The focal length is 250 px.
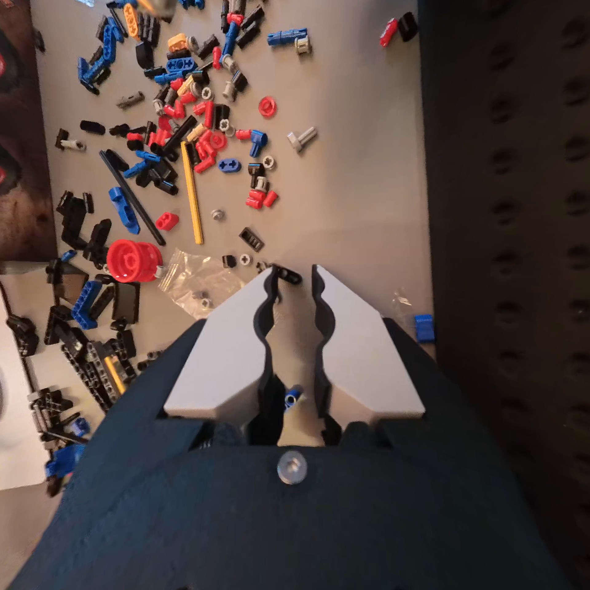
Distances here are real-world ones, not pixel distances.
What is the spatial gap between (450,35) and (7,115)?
0.31 m

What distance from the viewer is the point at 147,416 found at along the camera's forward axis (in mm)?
62

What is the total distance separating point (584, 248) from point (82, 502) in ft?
0.58

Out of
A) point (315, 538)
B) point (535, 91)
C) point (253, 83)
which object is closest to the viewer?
point (315, 538)

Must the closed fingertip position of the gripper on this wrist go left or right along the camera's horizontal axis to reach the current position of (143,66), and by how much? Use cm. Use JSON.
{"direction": "left", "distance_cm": 10.9}

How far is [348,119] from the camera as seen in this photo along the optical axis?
0.14m

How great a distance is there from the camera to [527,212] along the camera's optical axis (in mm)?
105

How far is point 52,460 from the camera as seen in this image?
0.778ft

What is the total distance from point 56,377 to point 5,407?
0.294ft

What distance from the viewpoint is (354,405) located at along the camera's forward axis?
65 millimetres

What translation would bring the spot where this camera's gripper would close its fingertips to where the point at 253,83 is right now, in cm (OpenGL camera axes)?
(-2.7, 11.9, -0.6)

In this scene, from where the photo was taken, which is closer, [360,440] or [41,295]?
[360,440]

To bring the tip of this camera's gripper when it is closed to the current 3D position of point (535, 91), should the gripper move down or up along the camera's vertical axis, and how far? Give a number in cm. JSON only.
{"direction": "up", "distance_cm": 6.7}

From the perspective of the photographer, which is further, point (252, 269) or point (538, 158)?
point (252, 269)

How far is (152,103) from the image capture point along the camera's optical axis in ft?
0.57

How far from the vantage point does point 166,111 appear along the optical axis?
17.5 cm

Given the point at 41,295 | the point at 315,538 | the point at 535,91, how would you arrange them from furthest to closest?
the point at 41,295 > the point at 535,91 > the point at 315,538

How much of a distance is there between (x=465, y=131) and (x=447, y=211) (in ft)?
0.11

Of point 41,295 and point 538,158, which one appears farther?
point 41,295

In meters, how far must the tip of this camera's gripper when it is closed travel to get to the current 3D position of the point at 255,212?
0.05

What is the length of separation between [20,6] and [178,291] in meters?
0.28

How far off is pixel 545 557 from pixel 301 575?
0.04 meters

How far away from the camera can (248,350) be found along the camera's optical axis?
0.264 feet

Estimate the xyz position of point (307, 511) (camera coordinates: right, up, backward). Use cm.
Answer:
(0.2, -3.8, -4.3)

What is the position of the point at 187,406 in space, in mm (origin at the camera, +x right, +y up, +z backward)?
(-28, -29, -64)

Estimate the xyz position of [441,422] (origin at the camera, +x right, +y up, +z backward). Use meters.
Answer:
(0.036, -0.031, -0.060)

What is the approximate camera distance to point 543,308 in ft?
0.34
